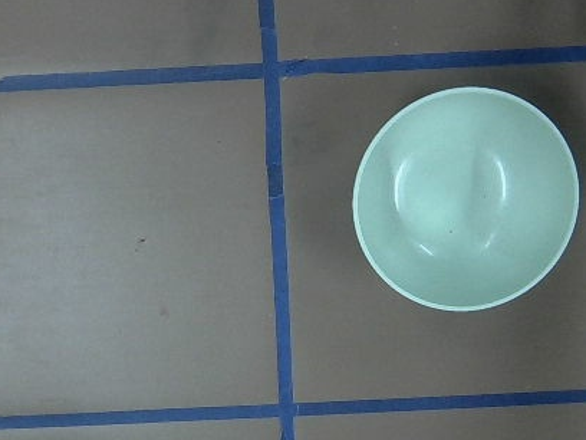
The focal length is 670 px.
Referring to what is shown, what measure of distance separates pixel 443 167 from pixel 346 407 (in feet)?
0.602

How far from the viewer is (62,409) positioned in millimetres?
478

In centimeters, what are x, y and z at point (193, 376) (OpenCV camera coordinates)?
(-7.1, 11.1, 47.4)

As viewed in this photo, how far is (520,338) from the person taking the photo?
0.473m

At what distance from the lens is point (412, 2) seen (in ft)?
1.411

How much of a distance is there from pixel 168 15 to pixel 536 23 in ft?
0.779

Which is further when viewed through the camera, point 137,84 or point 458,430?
point 458,430

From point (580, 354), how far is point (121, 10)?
0.392 meters

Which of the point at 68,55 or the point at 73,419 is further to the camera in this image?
the point at 73,419

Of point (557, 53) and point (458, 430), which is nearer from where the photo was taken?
point (557, 53)

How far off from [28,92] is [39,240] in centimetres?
9.9

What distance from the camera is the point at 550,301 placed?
46.8 centimetres

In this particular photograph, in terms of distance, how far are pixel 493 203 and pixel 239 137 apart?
17.4 cm

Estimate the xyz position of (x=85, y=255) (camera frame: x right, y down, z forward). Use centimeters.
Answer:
(-14.2, 2.4, 45.7)

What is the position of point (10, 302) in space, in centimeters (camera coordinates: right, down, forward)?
(-19.6, 5.7, 46.2)

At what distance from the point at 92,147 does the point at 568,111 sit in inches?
12.45

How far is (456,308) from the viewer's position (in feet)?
1.336

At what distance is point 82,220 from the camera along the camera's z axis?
1.485 ft

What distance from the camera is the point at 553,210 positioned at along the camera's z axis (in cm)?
41.2

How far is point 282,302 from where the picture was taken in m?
0.465

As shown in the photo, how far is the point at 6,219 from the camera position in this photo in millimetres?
452
